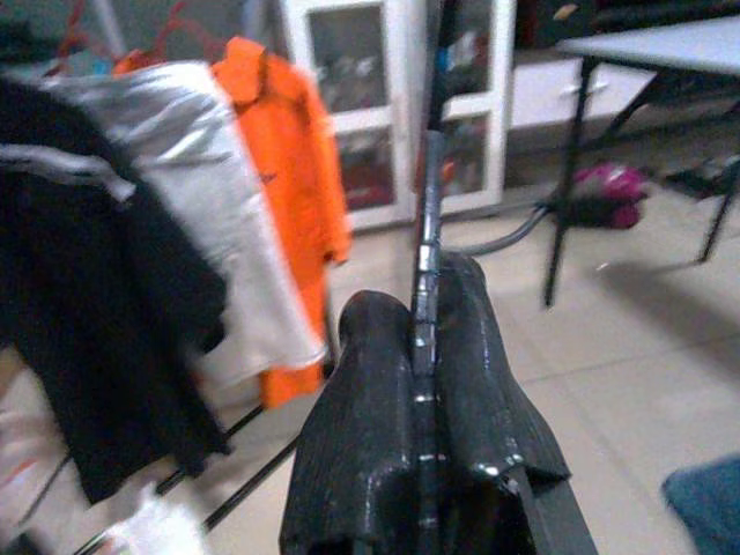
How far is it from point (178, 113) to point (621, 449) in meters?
0.955

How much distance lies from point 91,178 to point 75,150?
0.099 feet

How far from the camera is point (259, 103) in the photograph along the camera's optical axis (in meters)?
0.640

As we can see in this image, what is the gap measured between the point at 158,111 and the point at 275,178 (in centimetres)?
19.6

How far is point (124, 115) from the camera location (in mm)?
522

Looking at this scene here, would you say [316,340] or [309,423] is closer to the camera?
[309,423]

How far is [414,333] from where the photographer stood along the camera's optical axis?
0.244 feet

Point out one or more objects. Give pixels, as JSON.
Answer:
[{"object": "thin dark rod", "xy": [430, 221]}]

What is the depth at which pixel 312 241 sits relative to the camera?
0.756 m

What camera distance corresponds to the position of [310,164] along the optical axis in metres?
0.688

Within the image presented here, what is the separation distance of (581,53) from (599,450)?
2.570 feet

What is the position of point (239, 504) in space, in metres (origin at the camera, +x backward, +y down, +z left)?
(-0.893, 0.431, 0.254)

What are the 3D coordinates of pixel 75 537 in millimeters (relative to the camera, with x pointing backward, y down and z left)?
(-834, 460, 528)

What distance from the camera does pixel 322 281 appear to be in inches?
31.91

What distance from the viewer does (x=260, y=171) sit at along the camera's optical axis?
26.63 inches

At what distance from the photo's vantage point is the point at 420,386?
6.9cm

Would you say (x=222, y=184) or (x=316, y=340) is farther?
(x=316, y=340)

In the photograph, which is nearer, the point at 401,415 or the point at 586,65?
the point at 401,415
